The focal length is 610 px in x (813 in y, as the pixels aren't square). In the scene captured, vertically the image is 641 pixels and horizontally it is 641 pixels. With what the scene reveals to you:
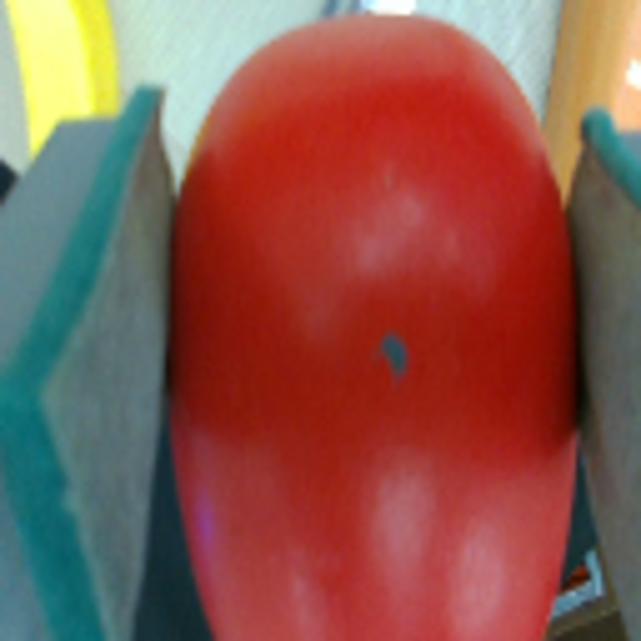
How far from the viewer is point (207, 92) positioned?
216 mm

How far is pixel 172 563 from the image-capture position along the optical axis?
29.8 centimetres

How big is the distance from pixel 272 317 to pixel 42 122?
0.178m

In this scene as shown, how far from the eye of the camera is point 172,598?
306 mm

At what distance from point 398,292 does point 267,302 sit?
0.013 meters

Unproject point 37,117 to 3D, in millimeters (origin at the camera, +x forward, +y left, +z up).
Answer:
(207, 95, 53)

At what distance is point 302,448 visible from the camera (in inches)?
2.44

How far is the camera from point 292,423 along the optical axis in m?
0.062

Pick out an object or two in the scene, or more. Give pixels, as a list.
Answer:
- round red tomato (378, 353)

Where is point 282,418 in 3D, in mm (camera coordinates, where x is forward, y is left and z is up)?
(62, 4, -7)

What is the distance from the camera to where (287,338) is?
0.199 feet

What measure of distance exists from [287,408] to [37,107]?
18.3 centimetres

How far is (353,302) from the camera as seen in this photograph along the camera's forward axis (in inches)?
2.33

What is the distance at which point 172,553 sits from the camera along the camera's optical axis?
0.971ft
